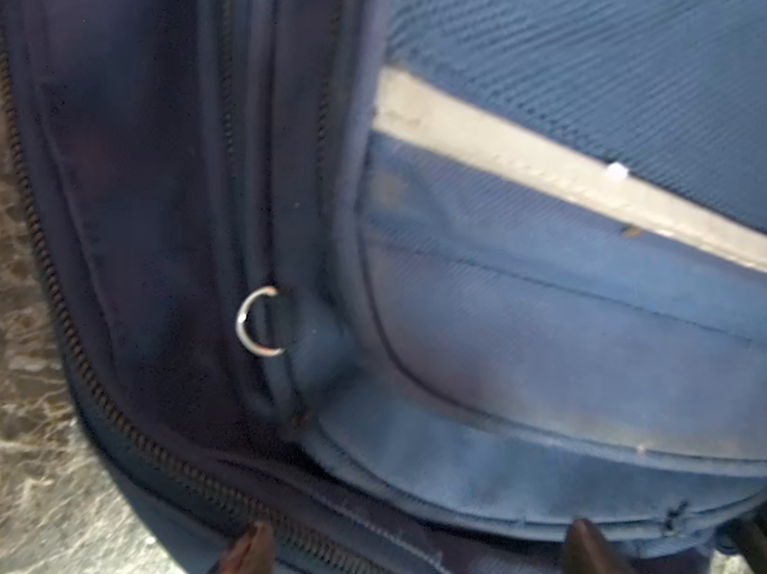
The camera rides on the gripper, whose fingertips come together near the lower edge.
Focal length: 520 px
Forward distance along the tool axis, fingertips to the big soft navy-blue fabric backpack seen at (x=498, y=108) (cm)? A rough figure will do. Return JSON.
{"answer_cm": 3}

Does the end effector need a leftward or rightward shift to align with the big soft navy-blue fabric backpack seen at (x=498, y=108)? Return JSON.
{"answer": "right"}

